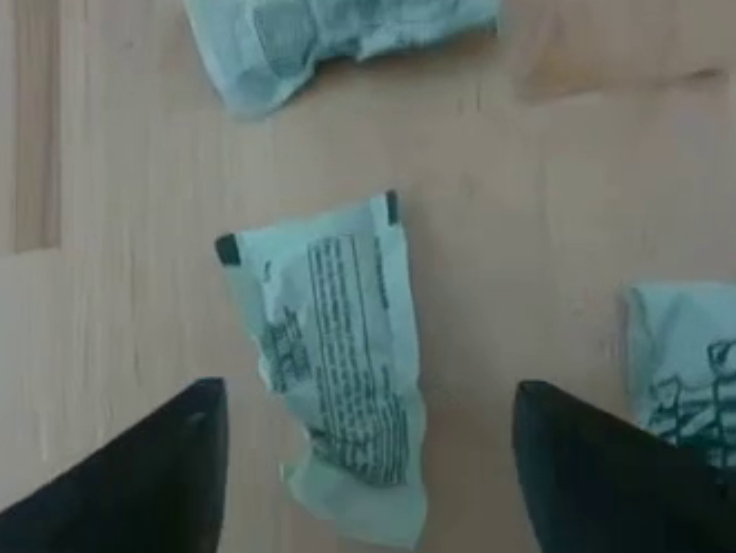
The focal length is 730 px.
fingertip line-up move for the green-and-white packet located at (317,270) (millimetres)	9 left / 17 up
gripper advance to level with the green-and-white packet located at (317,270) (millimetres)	15
